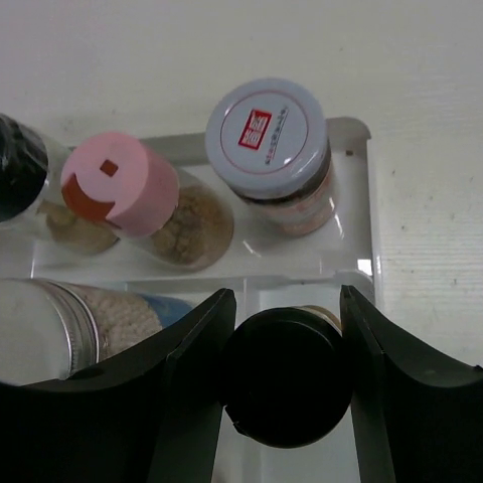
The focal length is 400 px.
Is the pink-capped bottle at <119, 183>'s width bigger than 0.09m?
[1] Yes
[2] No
2
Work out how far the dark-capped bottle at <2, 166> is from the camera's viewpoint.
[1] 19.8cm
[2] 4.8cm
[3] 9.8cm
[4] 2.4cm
1
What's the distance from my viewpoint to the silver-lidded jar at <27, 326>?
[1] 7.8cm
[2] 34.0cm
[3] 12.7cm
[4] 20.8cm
3
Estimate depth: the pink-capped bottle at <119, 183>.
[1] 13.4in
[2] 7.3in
2
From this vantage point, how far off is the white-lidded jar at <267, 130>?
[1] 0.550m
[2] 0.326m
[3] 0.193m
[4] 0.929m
3
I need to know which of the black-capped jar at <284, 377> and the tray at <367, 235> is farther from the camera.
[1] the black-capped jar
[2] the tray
2
